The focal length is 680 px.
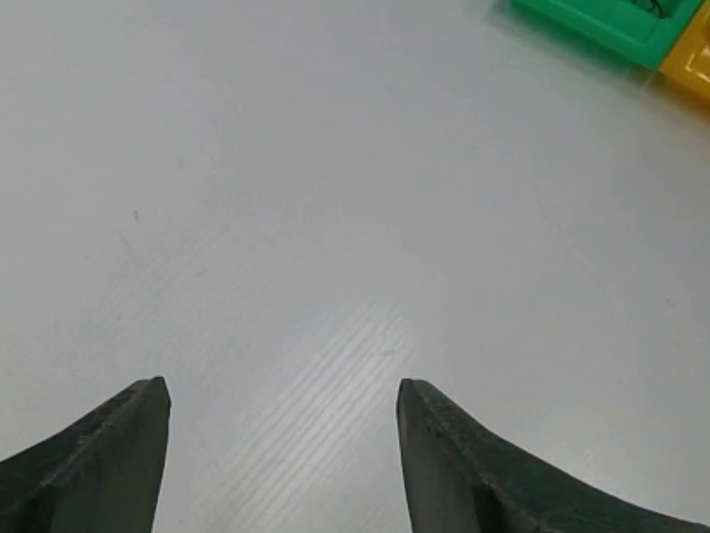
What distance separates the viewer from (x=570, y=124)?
18.52 inches

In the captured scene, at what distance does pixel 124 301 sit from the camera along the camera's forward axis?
342 mm

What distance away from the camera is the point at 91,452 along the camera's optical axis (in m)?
0.096

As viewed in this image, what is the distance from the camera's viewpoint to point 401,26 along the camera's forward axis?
19.17 inches

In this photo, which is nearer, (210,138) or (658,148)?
(210,138)

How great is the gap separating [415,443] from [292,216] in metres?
0.272

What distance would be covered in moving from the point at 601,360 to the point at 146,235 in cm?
25.9

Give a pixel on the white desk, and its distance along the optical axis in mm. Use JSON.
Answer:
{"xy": [269, 151], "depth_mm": 409}

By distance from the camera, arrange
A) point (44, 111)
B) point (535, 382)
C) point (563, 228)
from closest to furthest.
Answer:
point (535, 382)
point (44, 111)
point (563, 228)

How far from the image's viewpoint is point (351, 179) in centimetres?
41.1

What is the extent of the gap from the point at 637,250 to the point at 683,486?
0.470ft

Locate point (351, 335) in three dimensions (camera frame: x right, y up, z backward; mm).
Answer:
(-2, -37, -359)

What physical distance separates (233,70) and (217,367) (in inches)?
7.97

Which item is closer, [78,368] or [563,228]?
[78,368]

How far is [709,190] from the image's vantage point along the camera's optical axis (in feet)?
1.527

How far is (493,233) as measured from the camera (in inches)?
16.22

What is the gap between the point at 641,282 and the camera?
1.364 ft

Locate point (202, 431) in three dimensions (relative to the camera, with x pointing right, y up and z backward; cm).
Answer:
(-7.3, -7.9, -31.7)
